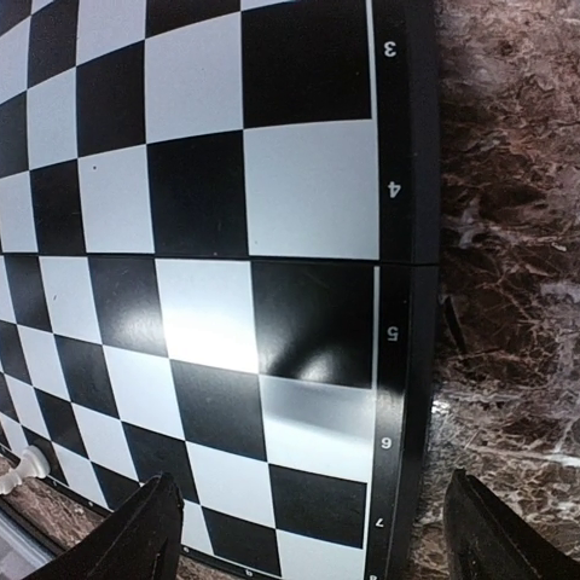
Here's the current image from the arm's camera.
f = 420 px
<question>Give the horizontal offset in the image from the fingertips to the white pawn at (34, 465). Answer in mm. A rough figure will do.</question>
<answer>left 150mm</answer>
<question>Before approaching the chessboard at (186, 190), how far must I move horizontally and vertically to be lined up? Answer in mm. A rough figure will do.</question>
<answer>left 34mm, up 66mm</answer>
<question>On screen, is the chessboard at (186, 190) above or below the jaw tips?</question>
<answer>above</answer>
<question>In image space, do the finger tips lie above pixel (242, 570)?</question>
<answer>yes</answer>
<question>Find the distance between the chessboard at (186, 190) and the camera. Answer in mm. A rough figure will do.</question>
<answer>104mm</answer>
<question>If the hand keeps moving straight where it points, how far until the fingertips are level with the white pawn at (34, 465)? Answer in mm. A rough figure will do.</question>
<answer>55mm</answer>
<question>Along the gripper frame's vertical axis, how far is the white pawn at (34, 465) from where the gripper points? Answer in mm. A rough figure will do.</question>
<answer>down 73mm</answer>
